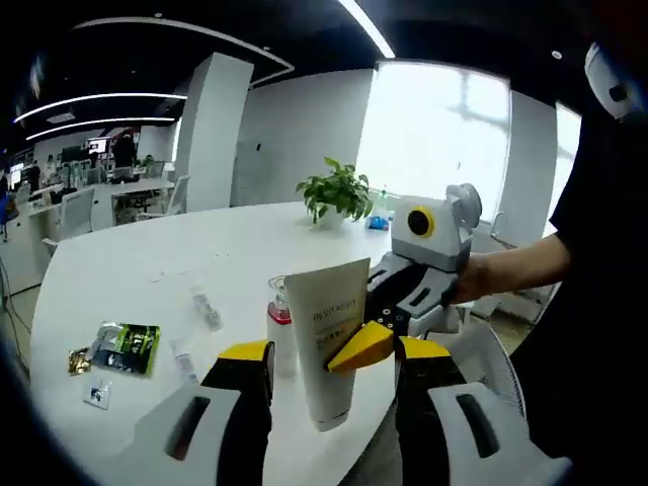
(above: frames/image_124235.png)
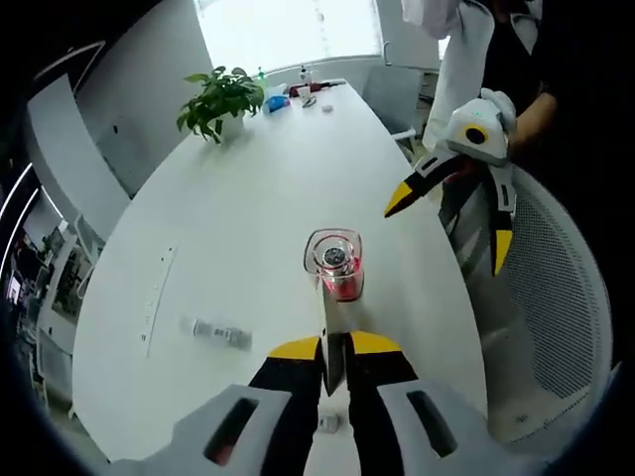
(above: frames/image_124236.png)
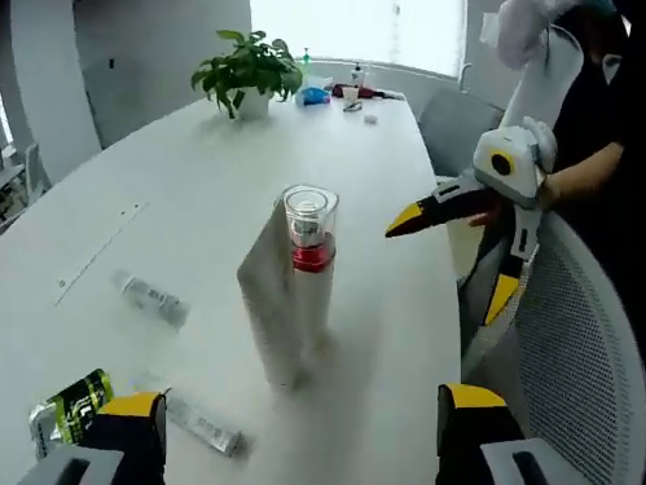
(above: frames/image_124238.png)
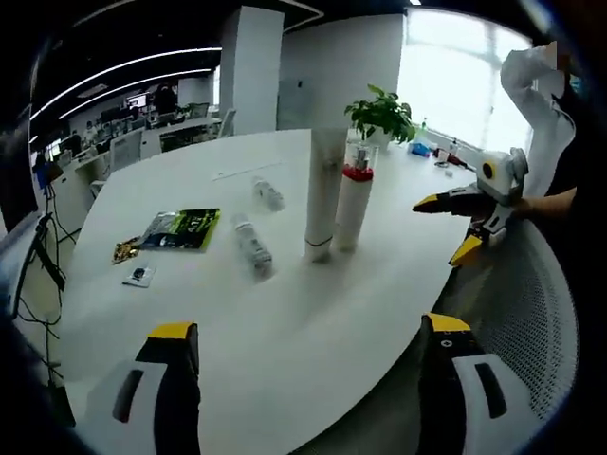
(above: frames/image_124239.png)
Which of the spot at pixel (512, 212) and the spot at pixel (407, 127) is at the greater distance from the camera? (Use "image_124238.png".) the spot at pixel (407, 127)
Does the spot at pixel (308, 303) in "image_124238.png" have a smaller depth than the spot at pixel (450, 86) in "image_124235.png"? yes
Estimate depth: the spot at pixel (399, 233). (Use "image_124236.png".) 0.34 meters
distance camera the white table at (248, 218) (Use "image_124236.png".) 0.43 meters
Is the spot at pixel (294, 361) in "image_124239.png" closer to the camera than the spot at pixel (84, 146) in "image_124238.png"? yes
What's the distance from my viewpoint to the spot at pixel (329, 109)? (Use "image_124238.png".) 1.05 meters
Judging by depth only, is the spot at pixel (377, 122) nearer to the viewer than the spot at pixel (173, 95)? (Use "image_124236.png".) yes
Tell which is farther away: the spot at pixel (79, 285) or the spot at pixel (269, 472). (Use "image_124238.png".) the spot at pixel (79, 285)
